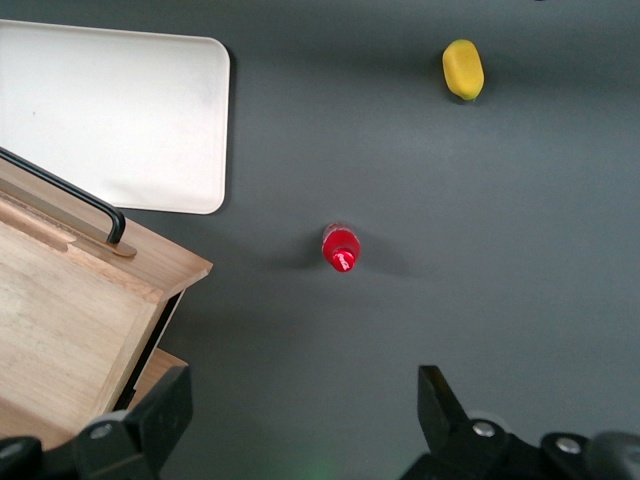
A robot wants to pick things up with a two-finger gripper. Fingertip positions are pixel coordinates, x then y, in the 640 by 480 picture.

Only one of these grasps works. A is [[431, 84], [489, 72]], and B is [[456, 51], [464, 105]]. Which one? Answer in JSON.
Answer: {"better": "A", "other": "finger_hits_object"}

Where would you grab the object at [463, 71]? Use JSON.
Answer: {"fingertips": [[432, 62], [486, 82]]}

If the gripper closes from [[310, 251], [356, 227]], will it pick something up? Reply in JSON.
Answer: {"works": false, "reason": "slips"}

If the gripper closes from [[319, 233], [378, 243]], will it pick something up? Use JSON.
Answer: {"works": false, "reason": "slips"}

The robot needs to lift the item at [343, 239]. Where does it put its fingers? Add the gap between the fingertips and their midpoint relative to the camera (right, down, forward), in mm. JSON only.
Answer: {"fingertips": [[316, 249], [368, 255]], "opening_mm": 64, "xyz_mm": [22, 15, 484]}

